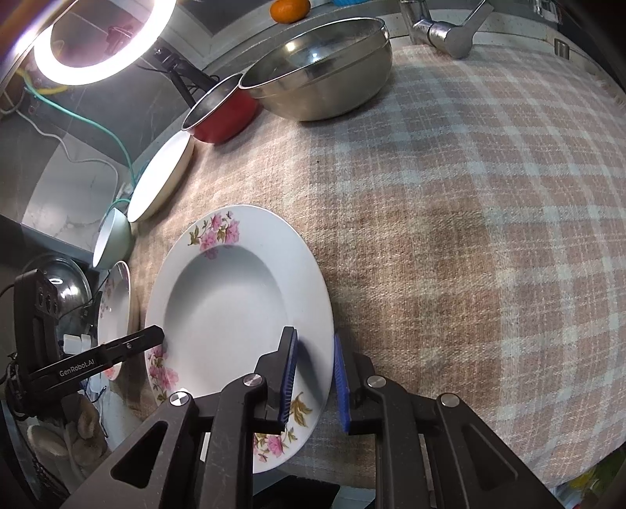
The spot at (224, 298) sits 182 millimetres from the camera.
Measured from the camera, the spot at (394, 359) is 123 millimetres away.
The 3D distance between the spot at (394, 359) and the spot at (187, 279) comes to 178 millimetres.
